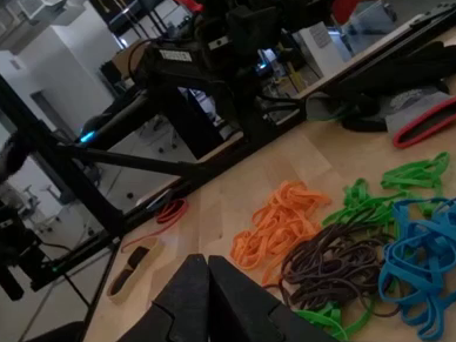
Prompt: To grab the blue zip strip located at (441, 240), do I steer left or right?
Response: Right, as far as I can tell.

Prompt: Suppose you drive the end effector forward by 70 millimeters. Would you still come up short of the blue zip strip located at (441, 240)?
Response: yep

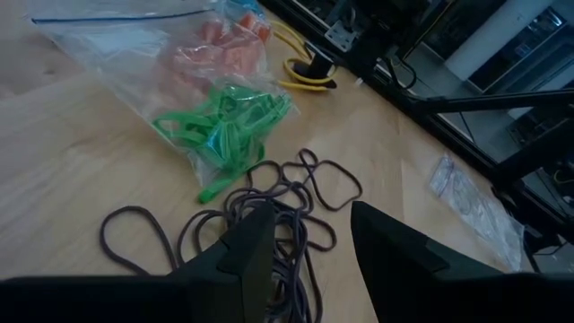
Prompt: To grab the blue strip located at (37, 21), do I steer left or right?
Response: Left, as far as I can tell.

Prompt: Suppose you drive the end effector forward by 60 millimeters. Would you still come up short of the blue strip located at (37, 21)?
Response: yep

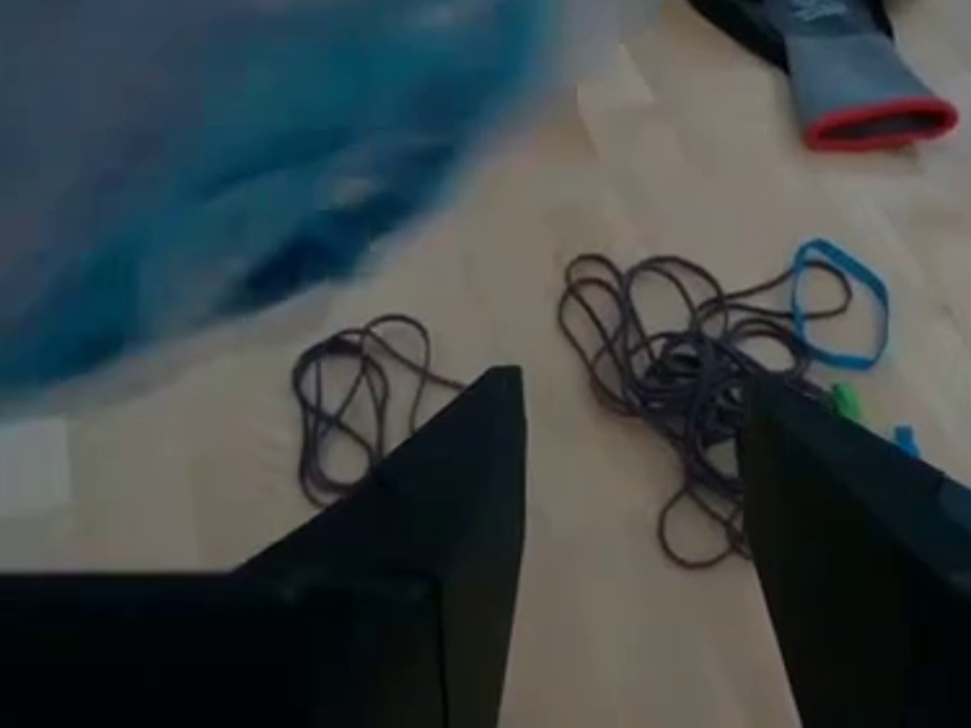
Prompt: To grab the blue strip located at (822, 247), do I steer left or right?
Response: Right, as far as I can tell.

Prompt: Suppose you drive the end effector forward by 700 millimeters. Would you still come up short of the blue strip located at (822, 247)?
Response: nope

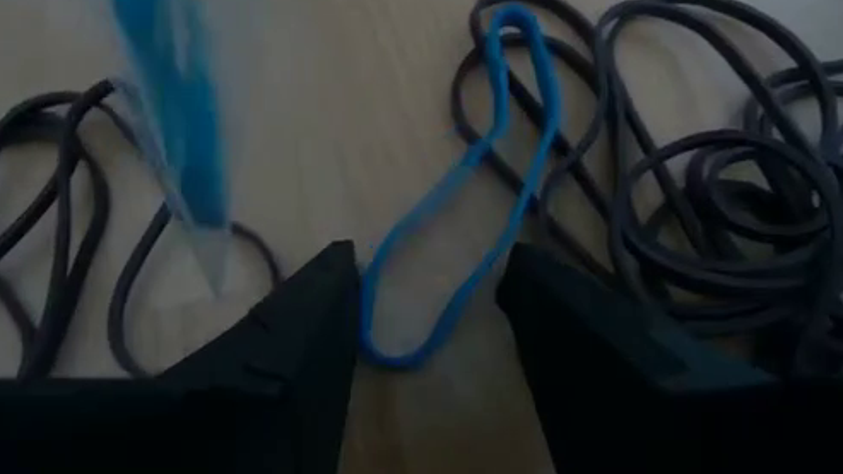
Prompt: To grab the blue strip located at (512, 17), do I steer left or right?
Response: Right, as far as I can tell.

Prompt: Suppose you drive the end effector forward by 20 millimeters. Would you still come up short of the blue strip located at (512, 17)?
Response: yep

